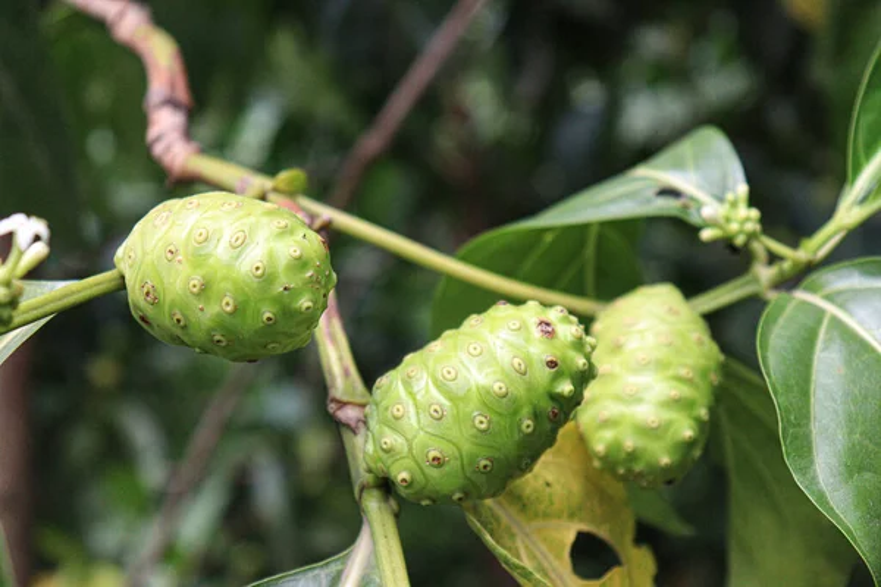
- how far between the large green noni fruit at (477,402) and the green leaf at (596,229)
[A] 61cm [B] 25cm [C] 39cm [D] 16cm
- D
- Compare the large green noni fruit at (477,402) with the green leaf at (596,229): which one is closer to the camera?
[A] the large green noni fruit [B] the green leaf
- A
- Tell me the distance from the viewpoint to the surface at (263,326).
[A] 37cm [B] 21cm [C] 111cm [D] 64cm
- A
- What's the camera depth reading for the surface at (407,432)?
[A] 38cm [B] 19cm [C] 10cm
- A
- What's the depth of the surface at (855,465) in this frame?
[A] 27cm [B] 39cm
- B
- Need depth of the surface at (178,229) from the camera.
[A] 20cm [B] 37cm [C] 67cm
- B
